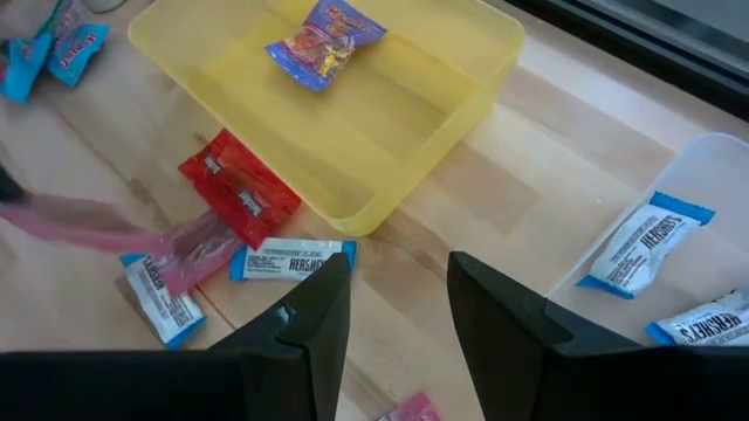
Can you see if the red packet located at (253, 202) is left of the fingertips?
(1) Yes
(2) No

(1) Yes

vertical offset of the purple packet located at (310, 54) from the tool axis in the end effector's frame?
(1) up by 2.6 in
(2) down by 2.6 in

(1) up by 2.6 in

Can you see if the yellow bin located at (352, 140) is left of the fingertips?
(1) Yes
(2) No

(1) Yes

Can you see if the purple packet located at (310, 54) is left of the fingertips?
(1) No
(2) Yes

(2) Yes

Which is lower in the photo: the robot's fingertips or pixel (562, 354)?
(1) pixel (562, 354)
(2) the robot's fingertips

(1) pixel (562, 354)

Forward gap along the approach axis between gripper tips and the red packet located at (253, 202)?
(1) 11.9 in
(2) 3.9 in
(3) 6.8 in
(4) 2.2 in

(3) 6.8 in

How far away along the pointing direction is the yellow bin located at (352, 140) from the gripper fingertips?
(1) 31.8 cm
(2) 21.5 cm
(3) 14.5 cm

(2) 21.5 cm

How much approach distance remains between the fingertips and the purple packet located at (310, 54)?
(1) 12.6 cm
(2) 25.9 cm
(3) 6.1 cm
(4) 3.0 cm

(2) 25.9 cm

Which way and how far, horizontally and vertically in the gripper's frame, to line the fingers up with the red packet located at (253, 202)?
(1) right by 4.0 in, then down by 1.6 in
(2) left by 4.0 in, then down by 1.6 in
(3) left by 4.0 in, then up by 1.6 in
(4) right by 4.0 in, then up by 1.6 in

(2) left by 4.0 in, then down by 1.6 in

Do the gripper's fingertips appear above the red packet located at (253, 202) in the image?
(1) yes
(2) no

(2) no

